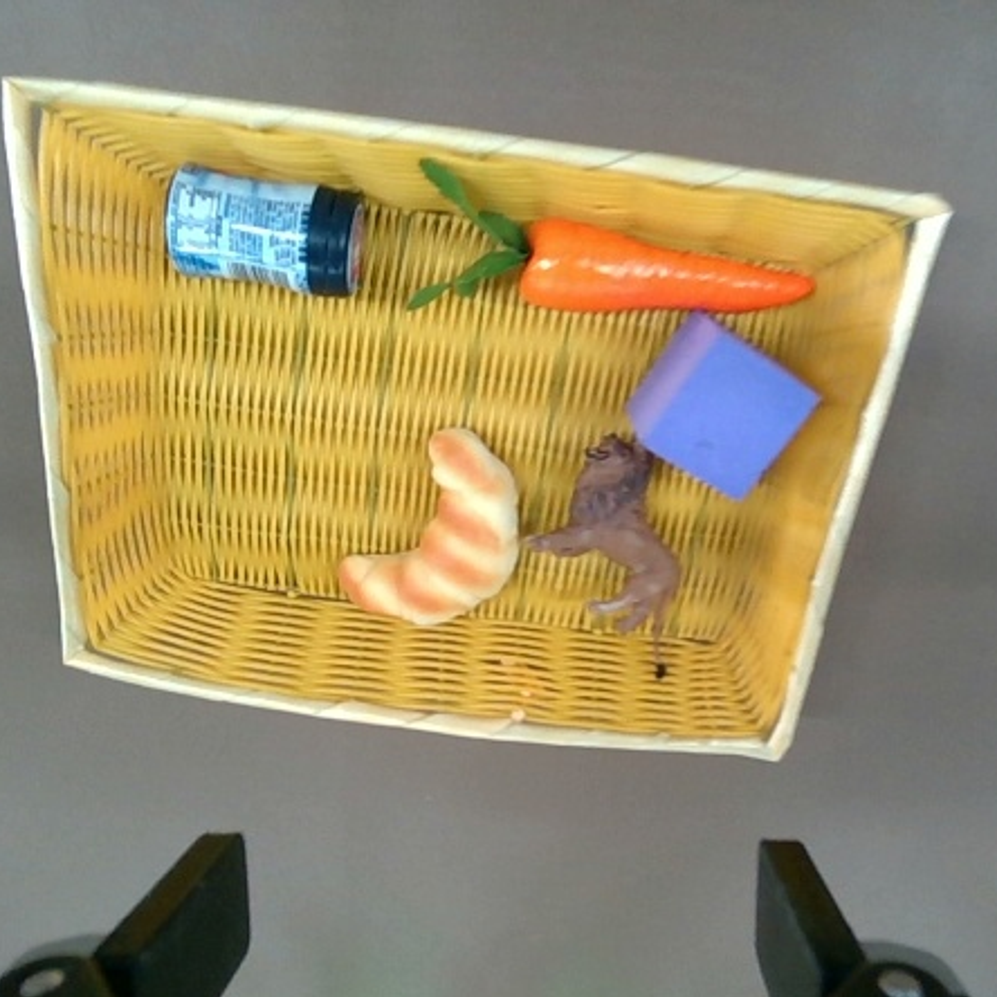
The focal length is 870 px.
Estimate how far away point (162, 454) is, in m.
0.46
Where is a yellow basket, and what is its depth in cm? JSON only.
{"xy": [236, 427], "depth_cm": 45.9}
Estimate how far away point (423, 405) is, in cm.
45.7
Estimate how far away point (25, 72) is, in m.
0.40
